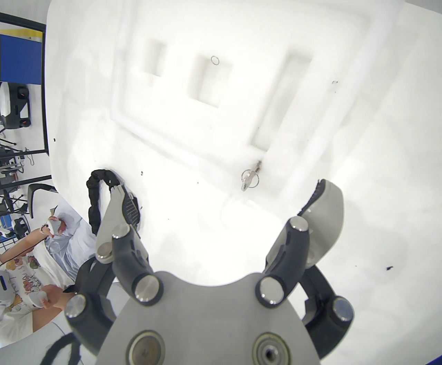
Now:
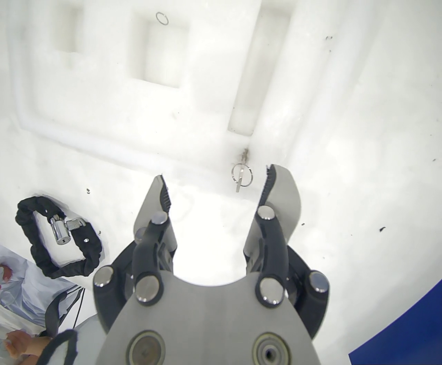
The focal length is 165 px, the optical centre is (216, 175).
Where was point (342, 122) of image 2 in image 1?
[354, 152]
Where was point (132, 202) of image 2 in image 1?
[169, 188]
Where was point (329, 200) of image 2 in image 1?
hidden
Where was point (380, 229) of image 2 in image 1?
[387, 268]
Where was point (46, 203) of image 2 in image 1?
[111, 175]
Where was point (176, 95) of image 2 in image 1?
[216, 112]
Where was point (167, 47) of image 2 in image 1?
[215, 79]
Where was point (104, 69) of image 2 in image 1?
[172, 89]
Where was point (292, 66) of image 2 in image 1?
[304, 100]
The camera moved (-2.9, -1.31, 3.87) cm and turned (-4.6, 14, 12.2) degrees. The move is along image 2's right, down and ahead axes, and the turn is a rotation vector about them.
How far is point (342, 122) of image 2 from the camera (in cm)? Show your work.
Match in image 1: (354, 152)
Lens distortion: too large to triangulate
Depth ≈ 15.0 cm
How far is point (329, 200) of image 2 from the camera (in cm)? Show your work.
Match in image 1: hidden, so can't triangulate
Depth ≈ 18.0 cm
